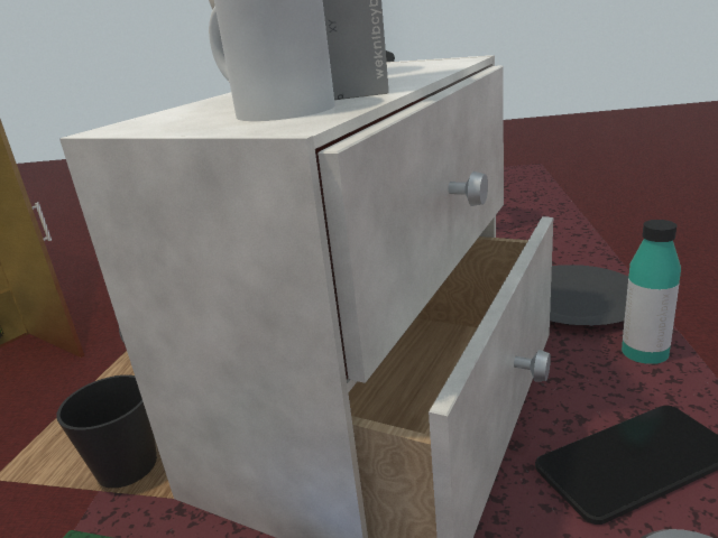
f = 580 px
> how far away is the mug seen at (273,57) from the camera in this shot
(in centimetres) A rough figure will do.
About 34 cm
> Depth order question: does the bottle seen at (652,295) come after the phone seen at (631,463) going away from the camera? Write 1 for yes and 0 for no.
1
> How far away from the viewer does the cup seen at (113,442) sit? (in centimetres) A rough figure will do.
About 50 cm
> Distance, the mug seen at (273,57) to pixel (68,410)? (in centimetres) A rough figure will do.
About 38 cm
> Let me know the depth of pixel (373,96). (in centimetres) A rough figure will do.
About 41 cm
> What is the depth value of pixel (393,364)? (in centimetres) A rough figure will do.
About 65 cm
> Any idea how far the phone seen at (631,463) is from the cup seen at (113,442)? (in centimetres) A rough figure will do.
About 44 cm
